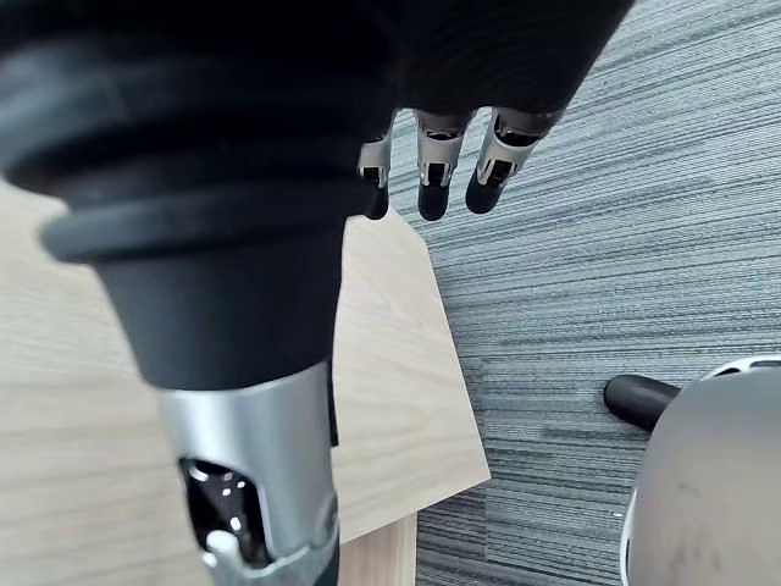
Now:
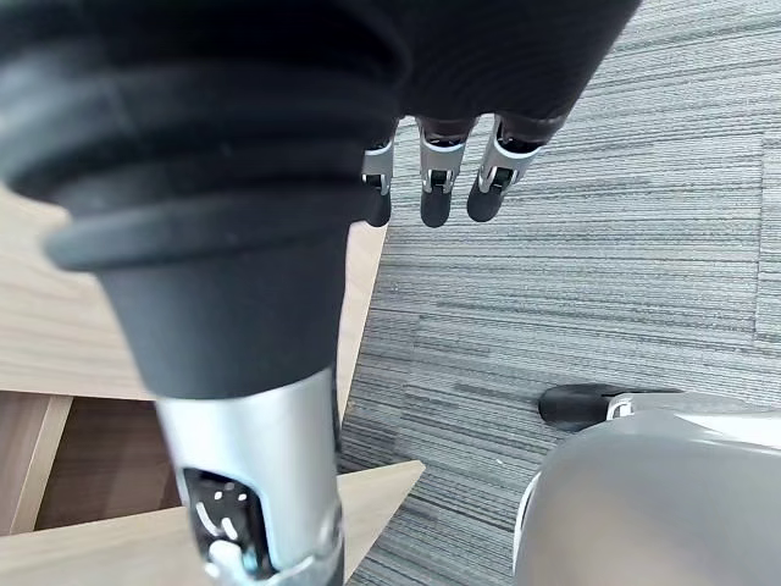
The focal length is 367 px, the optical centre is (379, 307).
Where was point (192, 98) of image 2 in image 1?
on the gripper
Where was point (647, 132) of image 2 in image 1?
[693, 131]
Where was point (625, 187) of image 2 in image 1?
[685, 190]
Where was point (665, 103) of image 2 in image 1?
[704, 99]
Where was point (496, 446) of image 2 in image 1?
[609, 496]
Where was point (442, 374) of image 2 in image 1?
[524, 420]
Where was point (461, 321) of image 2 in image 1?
[533, 358]
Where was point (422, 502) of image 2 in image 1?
[535, 573]
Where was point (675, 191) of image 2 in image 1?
[743, 185]
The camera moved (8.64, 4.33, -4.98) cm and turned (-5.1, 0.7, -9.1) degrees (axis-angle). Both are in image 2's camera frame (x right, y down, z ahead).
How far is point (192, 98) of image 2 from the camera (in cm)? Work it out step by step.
In image 1: it moves with the camera, so can't triangulate
Depth by eye: about 4.2 cm
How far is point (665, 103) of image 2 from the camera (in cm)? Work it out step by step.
In image 1: (704, 99)
Lens distortion: too large to triangulate
Depth by eye: about 59.9 cm
